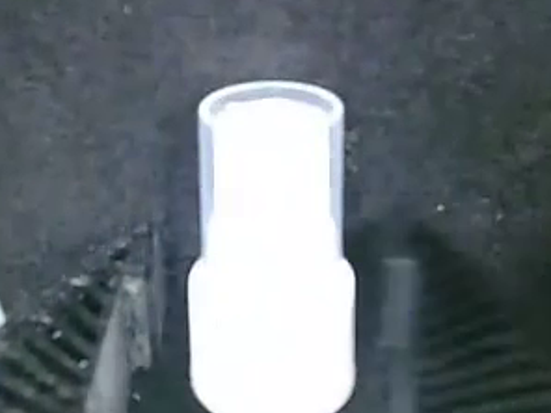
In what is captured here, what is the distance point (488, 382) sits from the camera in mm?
100

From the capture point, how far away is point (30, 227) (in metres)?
0.123

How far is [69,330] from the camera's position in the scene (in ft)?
0.353

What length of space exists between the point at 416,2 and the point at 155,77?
0.036 metres

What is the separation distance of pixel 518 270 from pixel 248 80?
0.051 meters

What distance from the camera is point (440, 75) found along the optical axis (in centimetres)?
11.5

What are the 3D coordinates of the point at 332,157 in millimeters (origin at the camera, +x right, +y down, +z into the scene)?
(7, -6, 111)

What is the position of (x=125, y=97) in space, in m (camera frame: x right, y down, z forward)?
(-0.020, -0.015, 0.114)

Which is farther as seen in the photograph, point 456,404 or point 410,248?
point 410,248

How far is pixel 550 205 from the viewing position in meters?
0.126

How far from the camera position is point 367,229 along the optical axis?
0.126m

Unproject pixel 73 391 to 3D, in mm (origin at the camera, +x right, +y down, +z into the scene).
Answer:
(-23, 21, 99)

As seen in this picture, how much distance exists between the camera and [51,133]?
0.116 metres

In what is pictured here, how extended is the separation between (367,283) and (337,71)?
0.034m

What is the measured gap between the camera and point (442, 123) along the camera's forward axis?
0.118 meters

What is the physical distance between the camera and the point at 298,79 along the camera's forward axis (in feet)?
0.373

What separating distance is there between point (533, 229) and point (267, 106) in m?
0.046

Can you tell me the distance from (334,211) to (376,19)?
0.084ft
